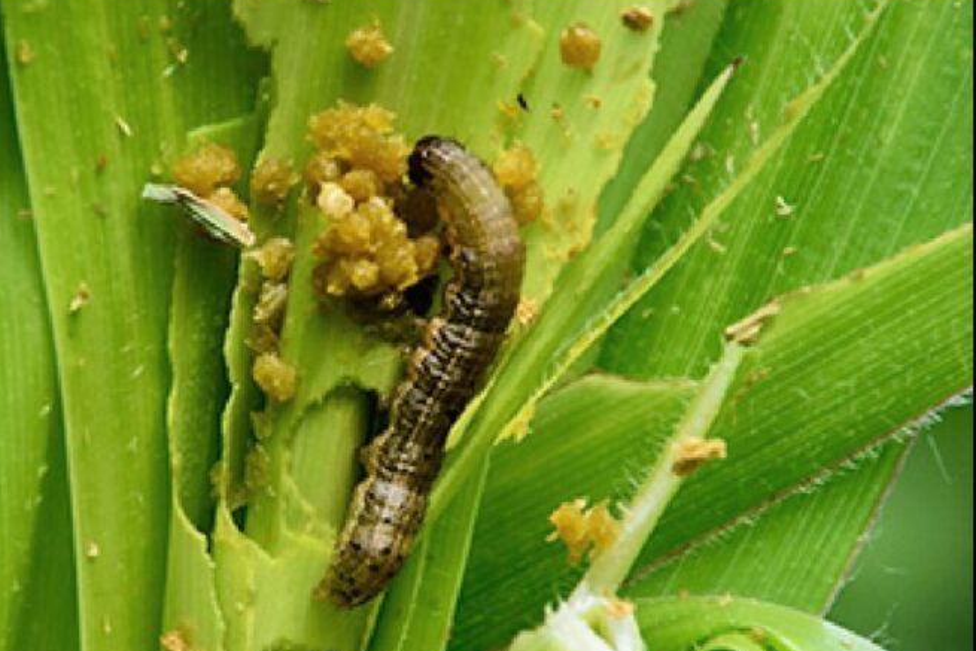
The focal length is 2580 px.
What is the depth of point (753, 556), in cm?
20.1
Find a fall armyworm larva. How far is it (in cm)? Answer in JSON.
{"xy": [434, 368], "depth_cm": 17.9}
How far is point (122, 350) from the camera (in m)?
0.181
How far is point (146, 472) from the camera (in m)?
0.183
